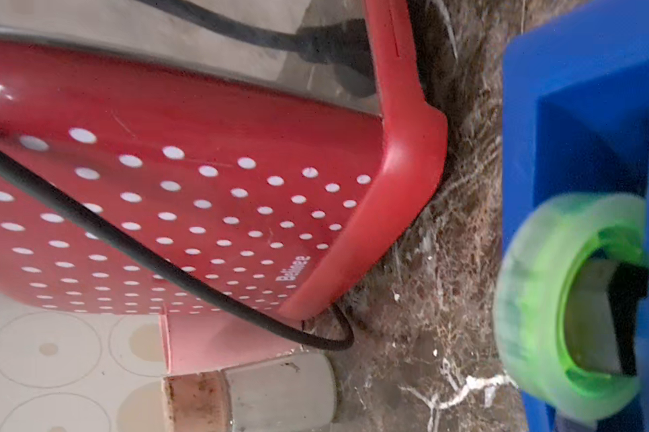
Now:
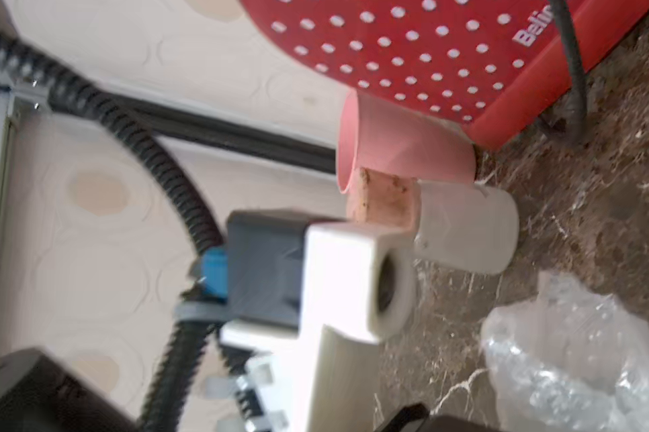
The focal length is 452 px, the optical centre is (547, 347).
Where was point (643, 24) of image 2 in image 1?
[385, 258]
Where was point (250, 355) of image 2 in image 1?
out of view
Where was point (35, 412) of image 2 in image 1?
moved
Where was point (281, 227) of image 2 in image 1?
out of view
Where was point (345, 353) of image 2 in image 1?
out of view
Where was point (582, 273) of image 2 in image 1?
out of view
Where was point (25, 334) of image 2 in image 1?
out of view
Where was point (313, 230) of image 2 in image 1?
out of view
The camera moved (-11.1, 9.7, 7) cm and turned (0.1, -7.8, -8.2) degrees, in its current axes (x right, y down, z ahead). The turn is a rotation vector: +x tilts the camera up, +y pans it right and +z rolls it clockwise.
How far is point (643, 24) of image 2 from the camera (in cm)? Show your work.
Same point in image 1: (385, 258)
Lens distortion: small, but non-square pixels can throw off triangulation
Estimated depth ≈ 24.7 cm
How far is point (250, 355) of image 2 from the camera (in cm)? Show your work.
Same point in image 1: out of view, so can't triangulate
Estimated depth ≈ 14.7 cm
